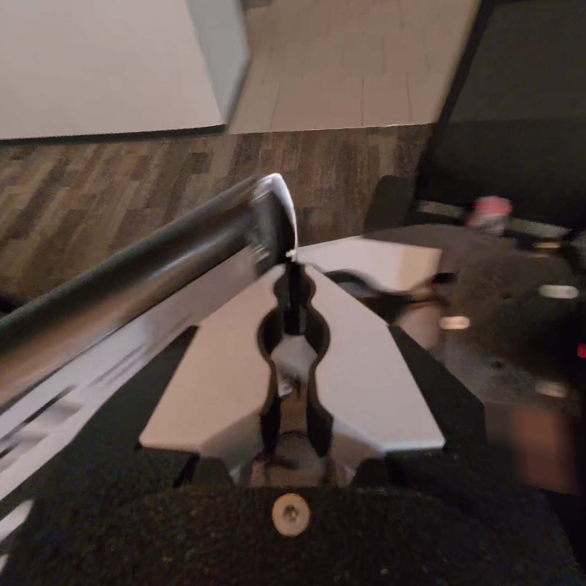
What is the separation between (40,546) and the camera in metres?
0.049

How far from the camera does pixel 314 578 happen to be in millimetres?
43

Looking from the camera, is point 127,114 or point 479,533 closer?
point 479,533

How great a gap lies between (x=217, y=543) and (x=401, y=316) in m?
0.154

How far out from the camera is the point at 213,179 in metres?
2.026

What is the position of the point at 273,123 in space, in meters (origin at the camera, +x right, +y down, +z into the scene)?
(-0.137, -1.202, 2.243)

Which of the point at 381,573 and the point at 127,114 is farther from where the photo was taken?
the point at 127,114

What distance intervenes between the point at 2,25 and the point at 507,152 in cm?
264.3

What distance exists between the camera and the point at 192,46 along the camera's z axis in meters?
1.790

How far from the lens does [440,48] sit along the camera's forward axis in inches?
96.28

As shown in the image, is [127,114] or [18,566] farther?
[127,114]

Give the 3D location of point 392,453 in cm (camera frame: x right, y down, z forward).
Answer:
(2.0, 3.2, 6.2)

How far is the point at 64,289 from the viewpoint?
0.105 metres

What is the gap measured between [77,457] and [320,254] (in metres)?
0.135

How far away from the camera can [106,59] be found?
1889 millimetres

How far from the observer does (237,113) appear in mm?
2352

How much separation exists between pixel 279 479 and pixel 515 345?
120.5 centimetres

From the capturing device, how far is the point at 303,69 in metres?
2.540

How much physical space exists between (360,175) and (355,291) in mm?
1863

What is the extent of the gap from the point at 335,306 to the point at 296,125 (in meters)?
2.394

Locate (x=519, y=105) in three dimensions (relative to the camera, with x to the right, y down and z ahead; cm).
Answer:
(51.0, -42.2, 71.1)
